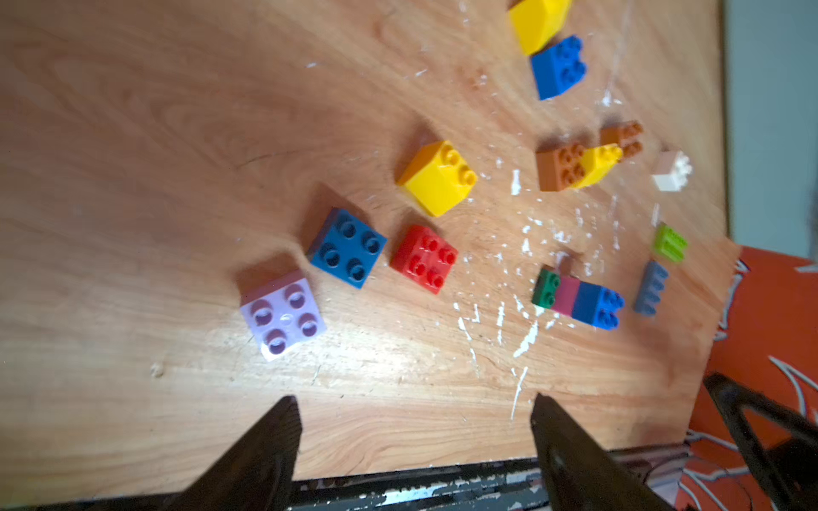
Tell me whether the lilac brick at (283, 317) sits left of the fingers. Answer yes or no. Yes
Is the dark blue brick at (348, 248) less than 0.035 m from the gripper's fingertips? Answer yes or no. No
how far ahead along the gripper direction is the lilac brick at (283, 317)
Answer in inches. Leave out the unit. 1.9
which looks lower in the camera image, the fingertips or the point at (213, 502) The point at (213, 502)
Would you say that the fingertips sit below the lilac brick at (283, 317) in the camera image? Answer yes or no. Yes
